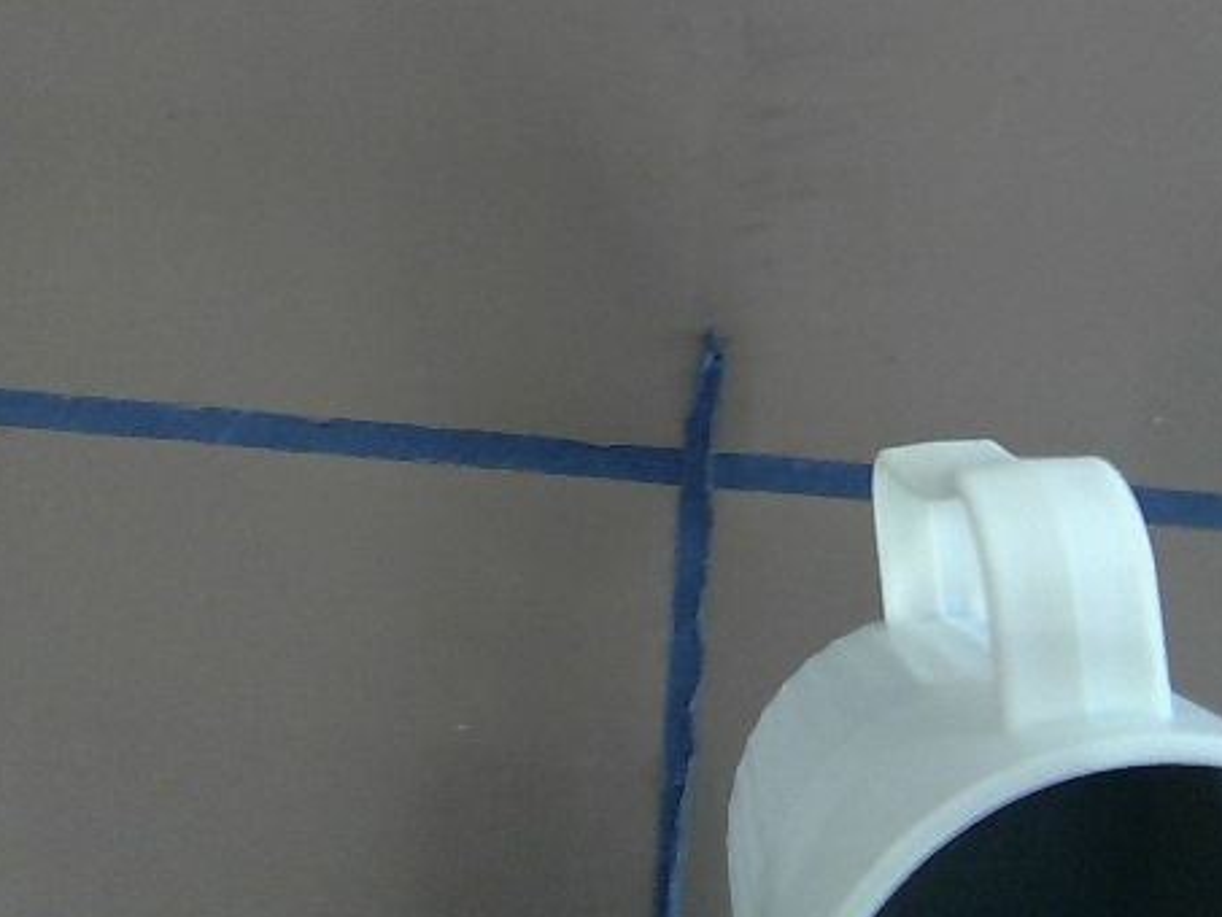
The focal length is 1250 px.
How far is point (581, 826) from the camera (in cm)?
33.3
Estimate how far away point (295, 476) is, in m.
0.33
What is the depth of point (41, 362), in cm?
33.1
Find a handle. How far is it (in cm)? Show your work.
Pixel: (1026, 551)
Edge pixels: (1011, 453), (1031, 725)
Span in the image = sqrt((1031 - 1011)^2 + (725 - 453)^2) = 273 px
Physical span: about 3.7 cm
Depth = focal length * physical span / span in the image = 1250 * 3.7 / 273 = 16.9 cm
